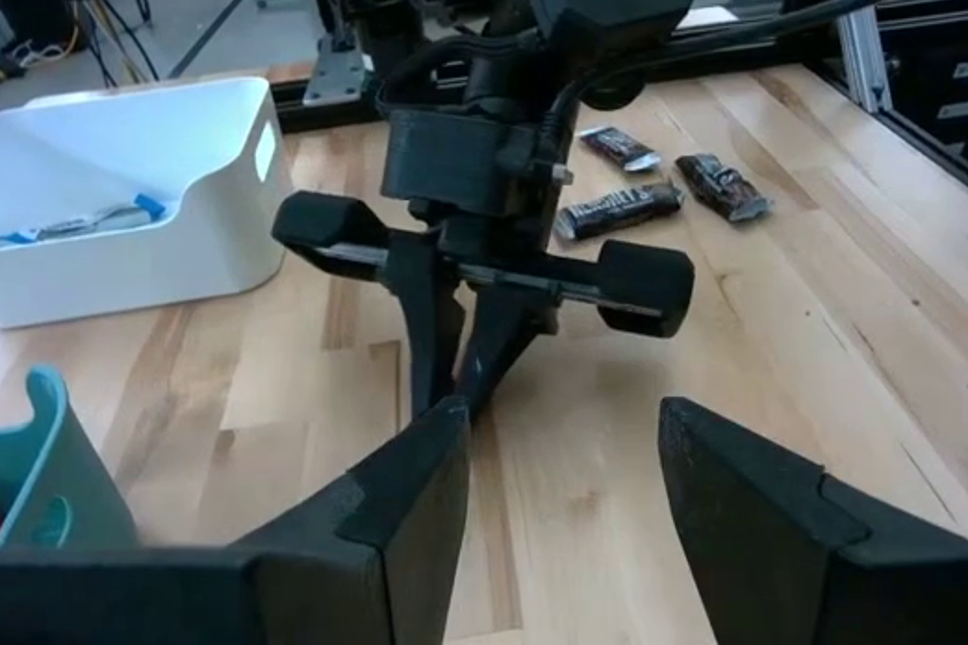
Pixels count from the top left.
1. If the centre marker had to be moved to sit on the dark candy bar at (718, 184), should the marker go right or left? Answer in JSON.
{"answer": "right"}
2. Taking x to grow rightward, would the offset dx = x_object - x_centre for the teal basket at (47, 449) be negative or positive? Answer in JSON.
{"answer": "negative"}
3. Is the left half of the image free of the dark candy bar? Answer in JSON.
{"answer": "yes"}
